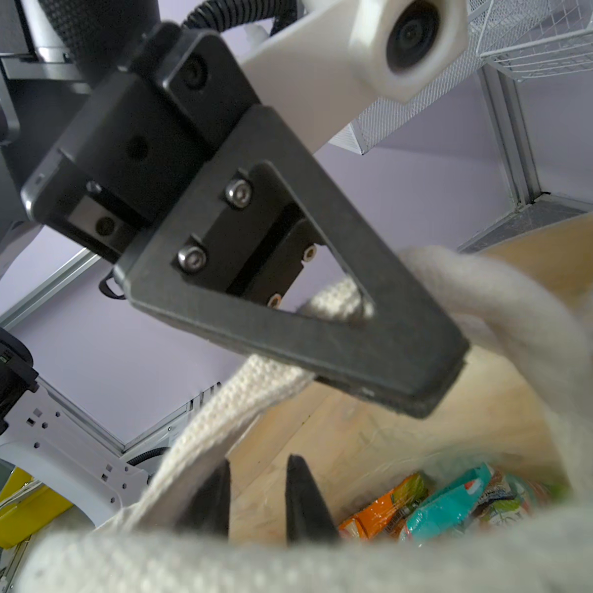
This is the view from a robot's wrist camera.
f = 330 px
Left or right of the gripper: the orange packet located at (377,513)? That's right.
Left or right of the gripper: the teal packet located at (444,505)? That's right.
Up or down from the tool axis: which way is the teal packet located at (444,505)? Move the gripper down.
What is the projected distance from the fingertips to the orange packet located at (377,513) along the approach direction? Estimated 9.8 centimeters.
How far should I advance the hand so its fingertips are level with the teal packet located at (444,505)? 8.7 centimeters forward.
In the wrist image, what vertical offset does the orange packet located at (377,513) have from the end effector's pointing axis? You need 18.5 centimeters down.
